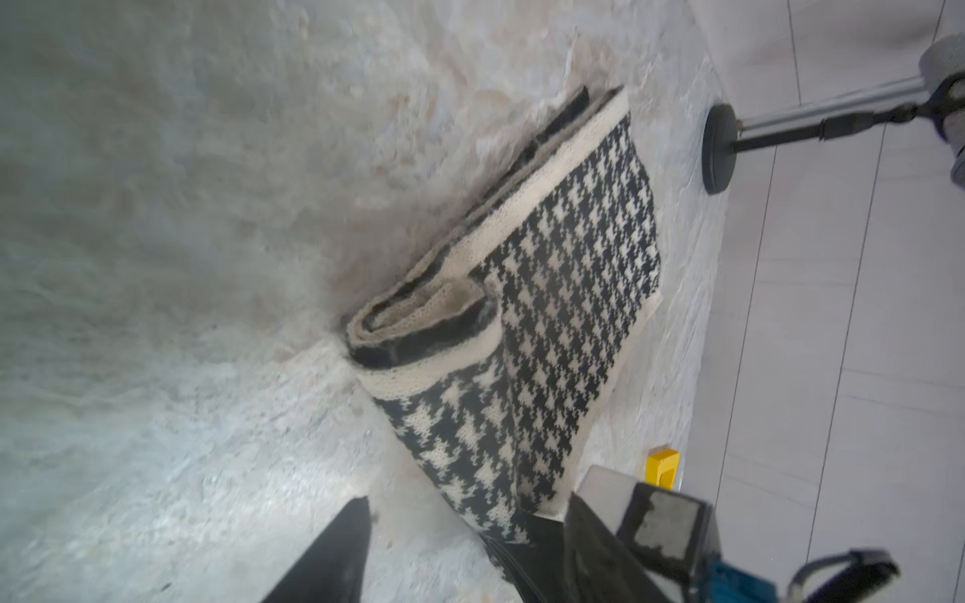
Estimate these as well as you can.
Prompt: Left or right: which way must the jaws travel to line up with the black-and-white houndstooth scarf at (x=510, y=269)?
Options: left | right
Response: right

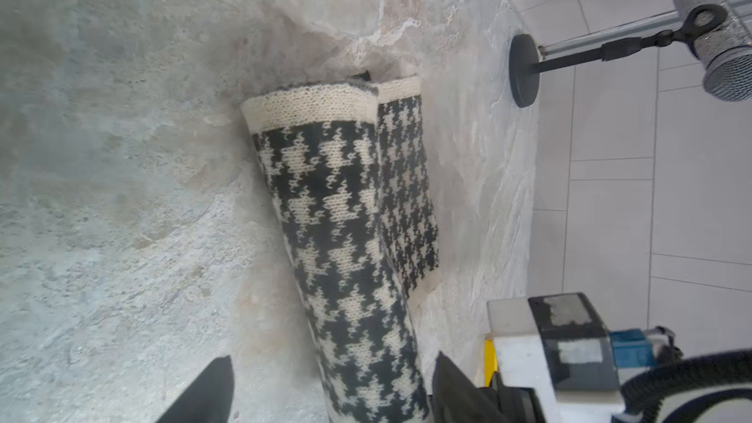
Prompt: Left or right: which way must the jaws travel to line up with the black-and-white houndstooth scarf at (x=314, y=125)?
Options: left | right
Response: left

